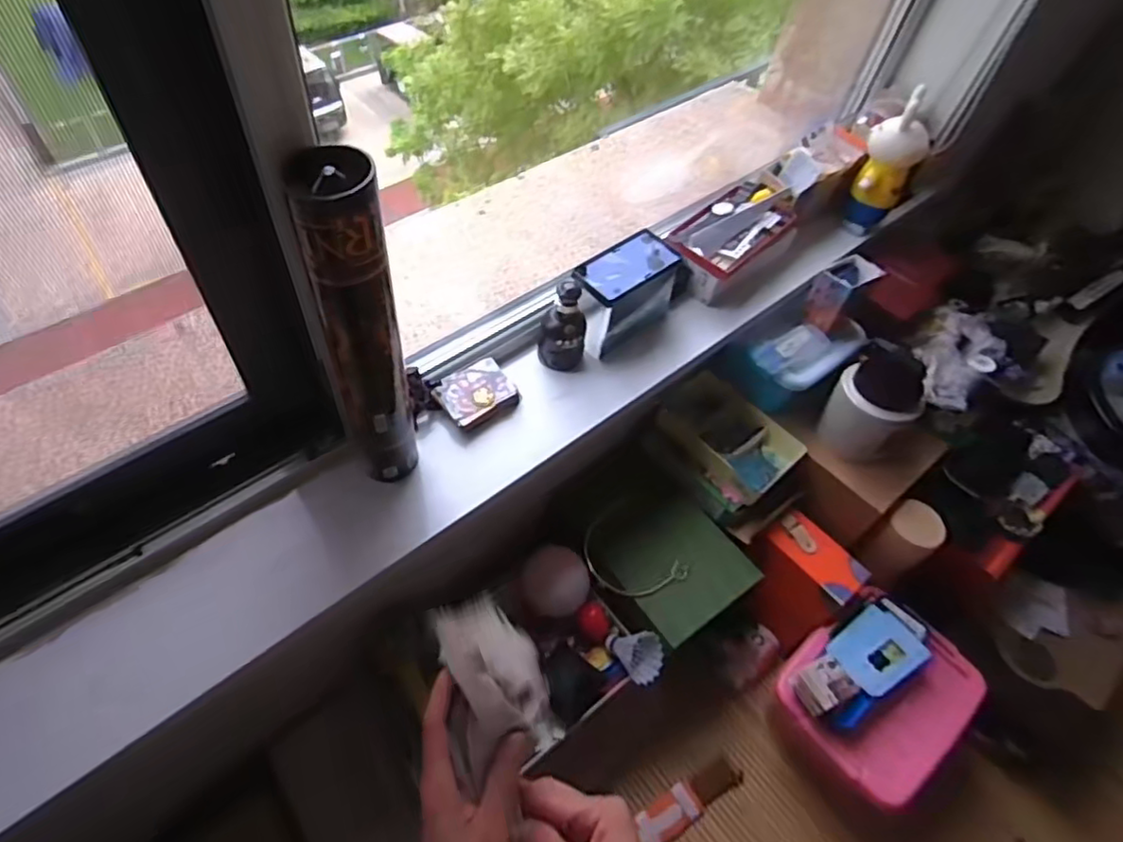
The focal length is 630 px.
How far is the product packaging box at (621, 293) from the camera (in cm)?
86.1
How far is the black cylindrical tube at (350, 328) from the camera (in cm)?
57.8
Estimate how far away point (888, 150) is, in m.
0.933
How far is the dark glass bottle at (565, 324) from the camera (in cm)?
81.2
